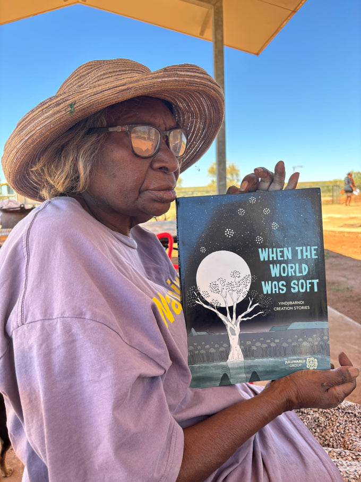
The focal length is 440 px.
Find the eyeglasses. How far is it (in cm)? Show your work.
Location: (149, 138)
Endpoints: (88, 130), (186, 144)
Size in pixels = sqrt((186 - 88)^2 + (144 - 130)^2) = 99 px
Physical size: about 15.8 cm
Depth = focal length * physical size / size in pixels = 440 * 15.8 / 99 = 70.2 cm
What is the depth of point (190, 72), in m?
0.724
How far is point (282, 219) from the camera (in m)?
0.679
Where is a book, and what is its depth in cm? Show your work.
Location: (252, 285)
Endpoints: (251, 193), (254, 379)
Size in pixels = sqrt((254 - 251)^2 + (379 - 193)^2) = 186 px
Physical size: about 28.4 cm
Depth = focal length * physical size / size in pixels = 440 * 28.4 / 186 = 67.2 cm
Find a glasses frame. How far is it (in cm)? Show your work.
Location: (132, 127)
Endpoints: (88, 129), (187, 143)
Size in pixels = sqrt((187 - 88)^2 + (143 - 129)^2) = 100 px
Physical size: about 15.7 cm
Depth = focal length * physical size / size in pixels = 440 * 15.7 / 100 = 69.1 cm
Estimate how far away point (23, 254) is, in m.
0.563
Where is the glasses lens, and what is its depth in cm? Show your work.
Location: (144, 140)
Endpoints: (144, 125), (145, 157)
Size in pixels = sqrt((145 - 144)^2 + (157 - 125)^2) = 32 px
Physical size: about 5.0 cm
Depth = focal length * physical size / size in pixels = 440 * 5.0 / 32 = 68.8 cm
